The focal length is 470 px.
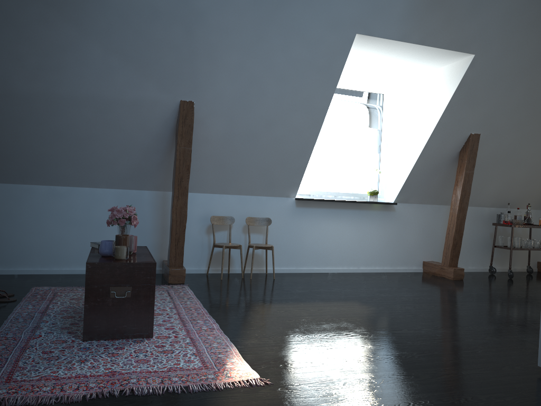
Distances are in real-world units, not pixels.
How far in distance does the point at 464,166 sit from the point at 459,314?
244 centimetres

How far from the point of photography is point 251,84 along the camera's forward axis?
472 centimetres

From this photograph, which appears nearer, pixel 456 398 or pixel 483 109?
pixel 456 398

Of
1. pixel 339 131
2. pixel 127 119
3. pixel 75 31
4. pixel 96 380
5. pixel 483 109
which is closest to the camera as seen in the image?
pixel 96 380

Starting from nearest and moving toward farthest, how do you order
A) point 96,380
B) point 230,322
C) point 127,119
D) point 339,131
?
point 96,380, point 230,322, point 127,119, point 339,131

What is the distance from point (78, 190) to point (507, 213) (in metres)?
5.58

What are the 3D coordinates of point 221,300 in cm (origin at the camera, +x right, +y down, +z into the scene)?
(-44, 87, 422)

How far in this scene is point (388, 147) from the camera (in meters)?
6.57

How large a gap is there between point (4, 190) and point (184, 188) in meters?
1.89

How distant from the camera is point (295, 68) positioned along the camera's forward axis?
470 cm

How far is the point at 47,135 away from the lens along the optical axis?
4.62 metres

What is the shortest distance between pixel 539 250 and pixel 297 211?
3533mm

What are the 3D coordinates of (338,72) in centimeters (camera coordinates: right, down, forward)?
(70, -134, 484)

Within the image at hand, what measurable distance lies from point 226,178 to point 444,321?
2829 millimetres

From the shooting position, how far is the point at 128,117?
4680 millimetres

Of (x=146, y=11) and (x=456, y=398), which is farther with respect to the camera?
(x=146, y=11)

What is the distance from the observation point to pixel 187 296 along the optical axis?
4.28 meters

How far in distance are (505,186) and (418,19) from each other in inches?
126

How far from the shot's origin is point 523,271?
715 centimetres

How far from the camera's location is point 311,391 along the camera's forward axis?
7.57 ft

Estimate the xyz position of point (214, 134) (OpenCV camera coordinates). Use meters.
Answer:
(-0.60, -0.73, 5.03)

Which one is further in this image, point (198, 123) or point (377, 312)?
point (198, 123)

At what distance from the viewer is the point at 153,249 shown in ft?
17.7
